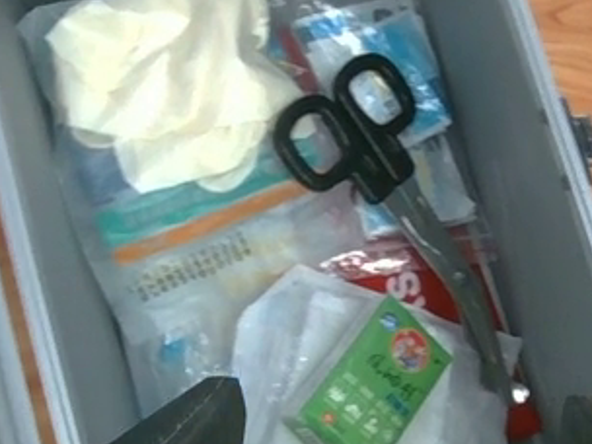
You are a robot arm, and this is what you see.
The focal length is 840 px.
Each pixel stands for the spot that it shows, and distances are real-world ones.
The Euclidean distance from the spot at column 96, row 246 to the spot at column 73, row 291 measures 3.1 centimeters.
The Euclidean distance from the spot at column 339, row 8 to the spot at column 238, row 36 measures 5.4 centimeters.
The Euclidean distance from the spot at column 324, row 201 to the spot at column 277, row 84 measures 4.5 centimeters.
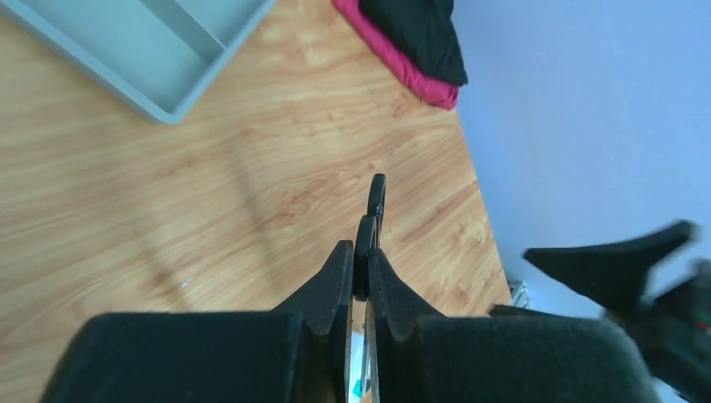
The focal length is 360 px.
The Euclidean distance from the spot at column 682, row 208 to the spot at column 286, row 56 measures 61.4 centimeters.
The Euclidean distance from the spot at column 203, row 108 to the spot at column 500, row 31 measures 50.9 centimeters.
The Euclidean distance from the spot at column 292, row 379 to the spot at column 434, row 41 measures 55.4 centimeters.
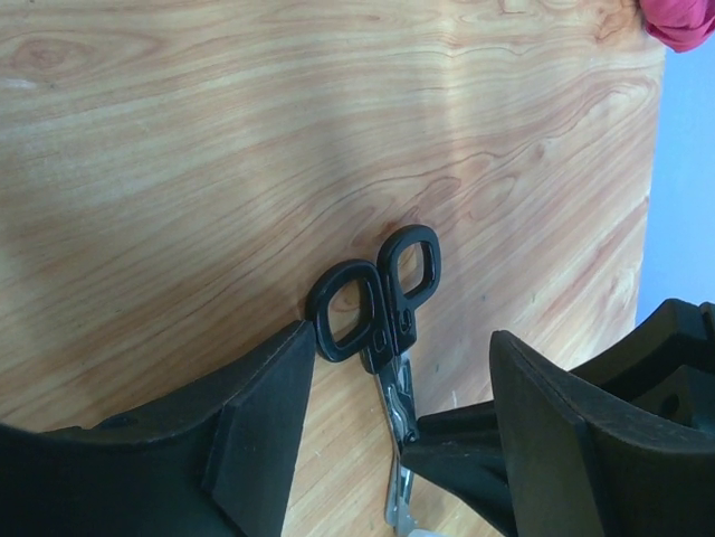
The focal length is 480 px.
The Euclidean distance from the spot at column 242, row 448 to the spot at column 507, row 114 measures 19.3 centimeters.
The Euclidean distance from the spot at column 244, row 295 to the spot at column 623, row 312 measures 46.1 centimeters.
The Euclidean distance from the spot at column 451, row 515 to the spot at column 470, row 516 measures 2.9 centimeters.
